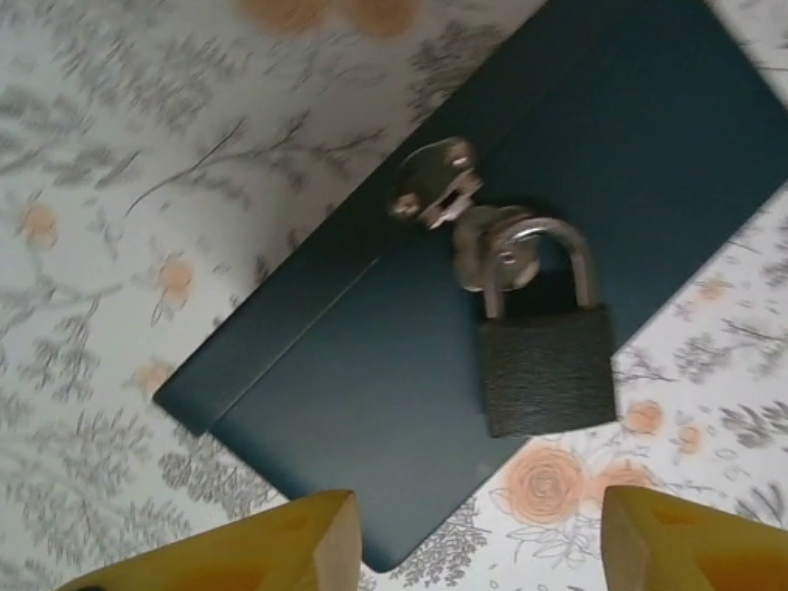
Q1. Seen in this image, does the gripper lie right or left of the dark padlock at (546, 361)?
A1. Left

Q2. Would the gripper miss the dark blue box at (434, 307) by more than 3 centimeters if it went straight ahead?
A2. No

Q3. Would the fingertips overshoot the level of the dark padlock at (546, 361) were the gripper moved 2 centimeters forward along its axis?
A3. No

